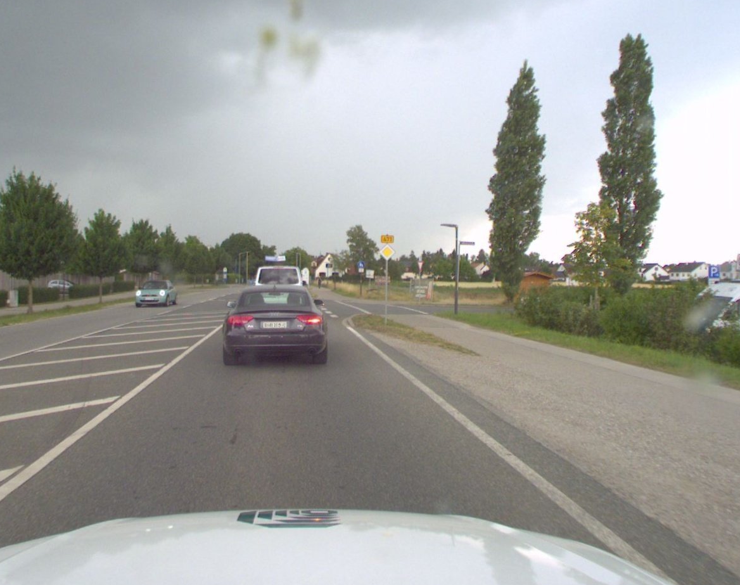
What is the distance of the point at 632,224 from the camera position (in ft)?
134

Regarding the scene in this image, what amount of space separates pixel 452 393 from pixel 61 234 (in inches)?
1099

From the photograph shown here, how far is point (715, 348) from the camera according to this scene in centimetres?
1848

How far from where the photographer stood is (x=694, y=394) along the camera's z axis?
9.90 metres

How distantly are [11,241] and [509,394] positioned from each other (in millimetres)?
28798

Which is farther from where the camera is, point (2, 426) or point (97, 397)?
point (97, 397)

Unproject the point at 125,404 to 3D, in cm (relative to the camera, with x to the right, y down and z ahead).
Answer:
(-300, 134, 714)

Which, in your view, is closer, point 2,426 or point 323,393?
point 2,426

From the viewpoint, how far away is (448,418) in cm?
680

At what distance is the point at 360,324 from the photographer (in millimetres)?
19621

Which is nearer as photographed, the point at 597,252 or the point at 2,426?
the point at 2,426

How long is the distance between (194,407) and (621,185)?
39.2 meters

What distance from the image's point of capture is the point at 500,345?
16.2 meters

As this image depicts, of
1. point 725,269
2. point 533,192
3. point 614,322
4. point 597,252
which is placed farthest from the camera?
point 533,192

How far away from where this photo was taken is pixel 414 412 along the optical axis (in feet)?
22.7

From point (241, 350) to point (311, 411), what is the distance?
293cm

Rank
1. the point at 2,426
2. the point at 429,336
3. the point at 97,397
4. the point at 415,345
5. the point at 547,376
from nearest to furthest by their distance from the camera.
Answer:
the point at 2,426, the point at 97,397, the point at 547,376, the point at 415,345, the point at 429,336

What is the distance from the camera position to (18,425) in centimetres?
607

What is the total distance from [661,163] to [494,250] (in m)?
11.0

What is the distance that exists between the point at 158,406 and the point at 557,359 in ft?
30.2

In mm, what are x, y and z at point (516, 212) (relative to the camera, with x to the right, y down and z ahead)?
(8744, -4943, 39885)

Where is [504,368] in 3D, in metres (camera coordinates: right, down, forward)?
(2.34, 1.35, 11.71)

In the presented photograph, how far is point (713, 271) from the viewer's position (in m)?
31.2
